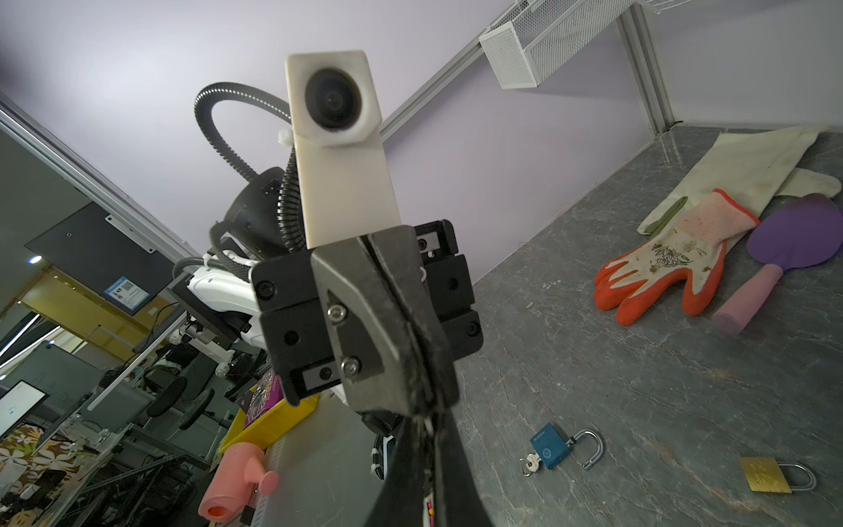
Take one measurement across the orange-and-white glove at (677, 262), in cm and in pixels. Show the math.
Physical span ≈ 12.2 cm
Opposite edges: (658, 234), (707, 305)
Span in pixels = √((707 - 658)² + (305 - 234)²) = 86 px
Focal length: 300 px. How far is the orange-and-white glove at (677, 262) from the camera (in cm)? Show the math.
Distance = focal length × physical span / span in pixels = 300 × 12.2 / 86 = 42.6 cm
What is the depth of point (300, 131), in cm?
11.6
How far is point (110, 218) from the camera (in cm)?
67.3
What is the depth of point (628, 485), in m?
0.31
